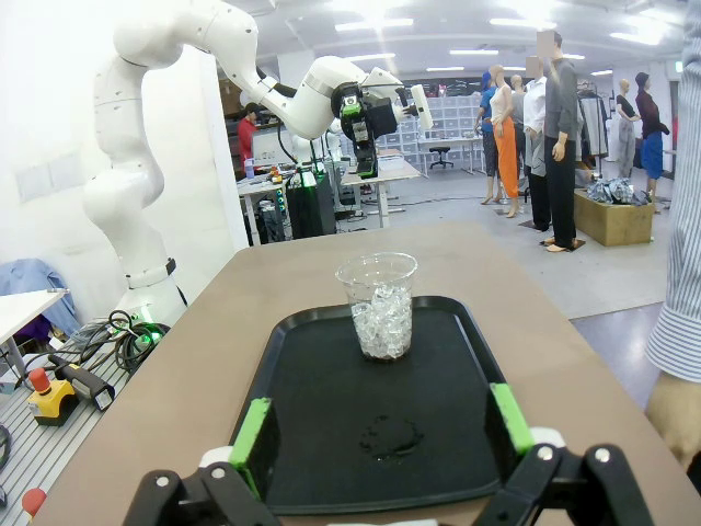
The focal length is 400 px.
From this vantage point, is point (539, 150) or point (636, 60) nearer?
point (539, 150)

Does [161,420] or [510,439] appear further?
[161,420]

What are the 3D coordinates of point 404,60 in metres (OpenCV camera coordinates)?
(0.884, -3.093, 5.145)

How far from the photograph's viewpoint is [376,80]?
64.2 cm

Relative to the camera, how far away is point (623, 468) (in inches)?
2.99

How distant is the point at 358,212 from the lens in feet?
15.001

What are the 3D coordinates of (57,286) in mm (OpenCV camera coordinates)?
(-1725, 65, 1982)

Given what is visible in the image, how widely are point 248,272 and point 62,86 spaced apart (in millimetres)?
1882

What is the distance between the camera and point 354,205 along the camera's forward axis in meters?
4.507

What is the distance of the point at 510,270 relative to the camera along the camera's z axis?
1.968 feet

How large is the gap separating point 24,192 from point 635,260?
439.5 centimetres

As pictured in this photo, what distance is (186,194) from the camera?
1.788 meters

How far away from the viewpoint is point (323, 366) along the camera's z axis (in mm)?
441

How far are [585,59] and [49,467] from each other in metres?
7.453

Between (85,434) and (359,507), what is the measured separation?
547mm

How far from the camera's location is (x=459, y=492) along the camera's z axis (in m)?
0.251

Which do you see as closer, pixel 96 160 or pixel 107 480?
pixel 107 480

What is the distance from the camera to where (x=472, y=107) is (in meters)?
5.369

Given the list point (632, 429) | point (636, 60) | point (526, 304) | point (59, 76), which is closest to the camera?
point (632, 429)

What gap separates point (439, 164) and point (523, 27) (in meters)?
2.493

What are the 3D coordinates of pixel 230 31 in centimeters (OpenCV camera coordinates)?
(-21.6, -46.7, 64.5)

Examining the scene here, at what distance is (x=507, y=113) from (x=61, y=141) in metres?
3.889

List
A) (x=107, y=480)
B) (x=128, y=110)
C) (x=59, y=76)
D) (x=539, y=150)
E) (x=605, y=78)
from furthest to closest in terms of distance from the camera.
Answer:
(x=605, y=78) > (x=539, y=150) > (x=59, y=76) > (x=128, y=110) > (x=107, y=480)
